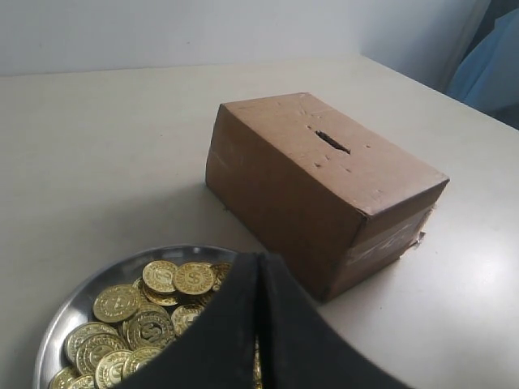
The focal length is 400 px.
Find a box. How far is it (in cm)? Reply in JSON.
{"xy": [316, 185], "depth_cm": 33.1}
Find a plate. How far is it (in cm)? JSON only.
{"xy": [82, 295], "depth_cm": 31.3}
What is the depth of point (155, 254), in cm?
35.8
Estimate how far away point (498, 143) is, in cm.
76.3
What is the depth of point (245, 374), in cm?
6.2
